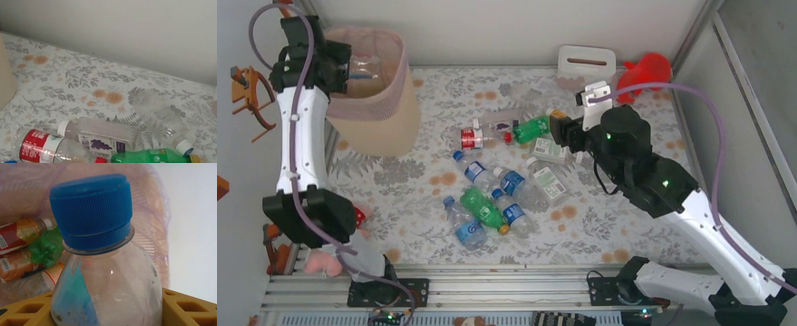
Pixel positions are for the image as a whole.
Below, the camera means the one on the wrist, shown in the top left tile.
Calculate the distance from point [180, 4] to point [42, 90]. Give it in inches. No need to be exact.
about 16 inches
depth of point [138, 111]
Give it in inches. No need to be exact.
about 23 inches
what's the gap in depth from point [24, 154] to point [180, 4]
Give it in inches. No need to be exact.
about 5 inches
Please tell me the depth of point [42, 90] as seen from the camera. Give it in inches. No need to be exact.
about 27 inches
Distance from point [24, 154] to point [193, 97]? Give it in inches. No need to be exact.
about 16 inches
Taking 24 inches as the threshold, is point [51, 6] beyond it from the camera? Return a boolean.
true
